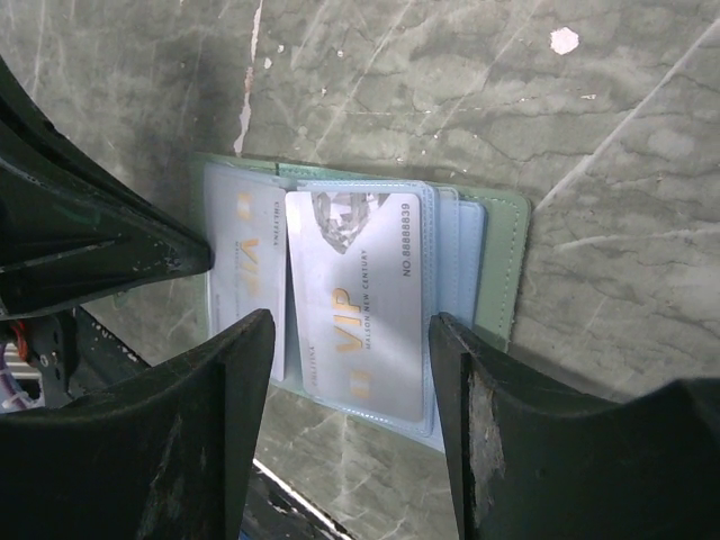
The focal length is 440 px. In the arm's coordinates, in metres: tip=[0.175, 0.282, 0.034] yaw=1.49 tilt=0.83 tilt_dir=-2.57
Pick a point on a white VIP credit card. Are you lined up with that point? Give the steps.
White VIP credit card: at (356, 242)
Going straight down, the gripper lands at: (378, 306)
Gap right in the picture: about -0.008 m
Gap up in the picture: about 0.023 m
Picture right, in the arm's axes = (cos(yaw), sin(yaw)) = (cos(1.49), sin(1.49)) = (0.081, 0.997)
Picture up, in the arm's axes = (-sin(yaw), cos(yaw)) = (-0.997, 0.081)
Move = gap right * picture right + gap up * picture up = -0.008 * (0.081, 0.997) + 0.023 * (-0.997, 0.081) = (-0.024, -0.006) m
New position = tip + move = (0.175, 0.282) + (-0.024, -0.006) = (0.151, 0.276) m
Length of the move = sqrt((-0.024)^2 + (-0.006)^2) = 0.025 m
Lined up (within 0.02 m)? 0.025 >= 0.02, so no
